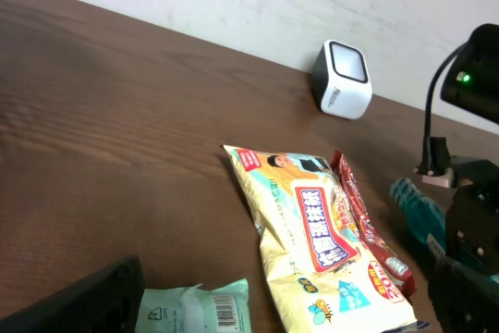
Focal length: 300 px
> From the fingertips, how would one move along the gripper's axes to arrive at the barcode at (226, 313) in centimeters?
Left 3.8 centimetres, down 10.5 centimetres and forward 6.7 centimetres.
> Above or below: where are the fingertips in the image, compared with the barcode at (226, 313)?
Above.
